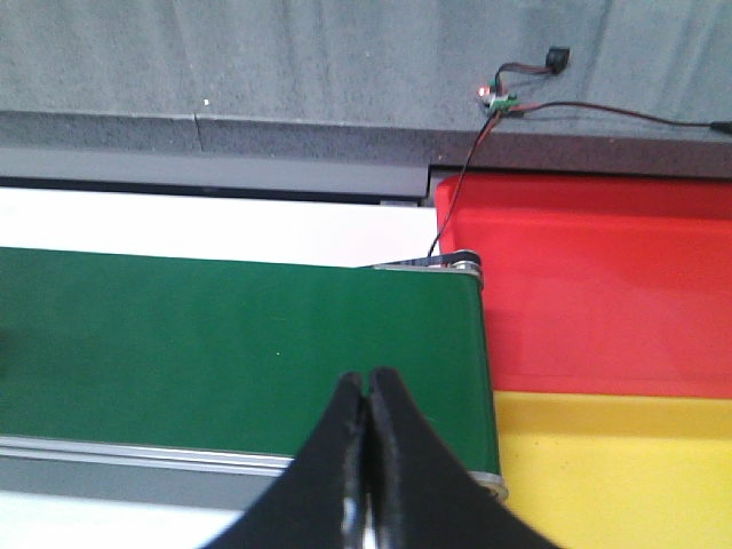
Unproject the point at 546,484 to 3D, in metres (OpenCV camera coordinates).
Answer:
(0.116, 0.141, 0.358)

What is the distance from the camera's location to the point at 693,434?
0.38 metres

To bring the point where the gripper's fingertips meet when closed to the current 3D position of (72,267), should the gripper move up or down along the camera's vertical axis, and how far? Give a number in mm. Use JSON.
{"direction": "up", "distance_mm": 28}

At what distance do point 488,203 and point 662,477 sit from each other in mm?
286

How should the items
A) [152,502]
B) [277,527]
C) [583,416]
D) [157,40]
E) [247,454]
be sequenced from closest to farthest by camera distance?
1. [277,527]
2. [247,454]
3. [152,502]
4. [583,416]
5. [157,40]

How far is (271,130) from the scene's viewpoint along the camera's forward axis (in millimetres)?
516

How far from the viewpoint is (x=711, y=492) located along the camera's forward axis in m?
0.35

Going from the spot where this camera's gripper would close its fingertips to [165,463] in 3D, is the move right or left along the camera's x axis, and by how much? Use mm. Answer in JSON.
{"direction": "left", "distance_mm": 109}

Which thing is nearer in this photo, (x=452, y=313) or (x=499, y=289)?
(x=452, y=313)

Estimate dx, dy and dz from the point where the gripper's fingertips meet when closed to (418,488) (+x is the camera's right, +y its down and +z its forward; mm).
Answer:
(4, -3, -45)

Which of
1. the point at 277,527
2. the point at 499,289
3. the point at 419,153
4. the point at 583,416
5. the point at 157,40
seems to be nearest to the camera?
the point at 277,527

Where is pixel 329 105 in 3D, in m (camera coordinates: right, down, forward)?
(-0.030, -0.147, 0.534)

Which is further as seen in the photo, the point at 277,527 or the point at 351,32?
the point at 351,32

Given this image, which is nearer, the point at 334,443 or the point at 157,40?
the point at 334,443

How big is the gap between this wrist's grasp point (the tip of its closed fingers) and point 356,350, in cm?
23.5

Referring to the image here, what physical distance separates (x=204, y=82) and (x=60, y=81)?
0.14m

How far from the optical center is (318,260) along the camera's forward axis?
0.51m

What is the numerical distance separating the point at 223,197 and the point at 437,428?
0.37 meters

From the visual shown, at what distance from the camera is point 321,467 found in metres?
0.08

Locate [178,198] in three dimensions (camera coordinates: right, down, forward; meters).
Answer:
(-0.188, -0.065, 0.581)

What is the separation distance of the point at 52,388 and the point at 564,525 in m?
0.31

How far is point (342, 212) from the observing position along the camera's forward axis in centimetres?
56.4

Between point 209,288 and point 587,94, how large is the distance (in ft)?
1.35

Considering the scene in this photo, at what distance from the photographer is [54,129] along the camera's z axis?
53.0cm

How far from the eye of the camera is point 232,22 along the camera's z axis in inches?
27.38

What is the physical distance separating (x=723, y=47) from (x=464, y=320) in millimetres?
539

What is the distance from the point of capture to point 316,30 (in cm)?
68.0
